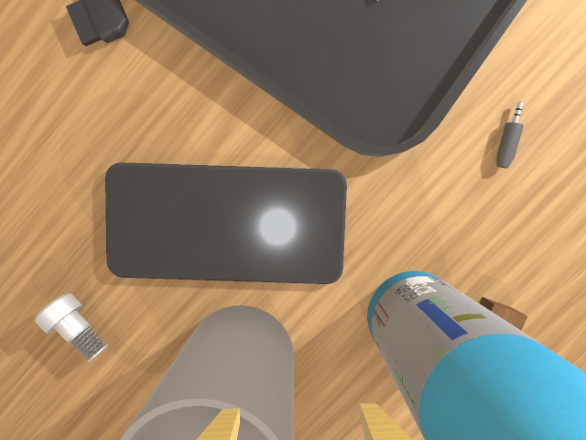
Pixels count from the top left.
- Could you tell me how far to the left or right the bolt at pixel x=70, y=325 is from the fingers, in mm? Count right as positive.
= -140
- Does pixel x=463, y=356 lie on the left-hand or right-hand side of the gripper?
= right
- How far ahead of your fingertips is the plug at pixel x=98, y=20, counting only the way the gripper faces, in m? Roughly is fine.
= 0.12
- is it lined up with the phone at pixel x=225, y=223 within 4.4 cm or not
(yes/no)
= no
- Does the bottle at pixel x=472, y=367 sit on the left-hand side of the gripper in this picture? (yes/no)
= no
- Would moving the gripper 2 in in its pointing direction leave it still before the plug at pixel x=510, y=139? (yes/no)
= yes
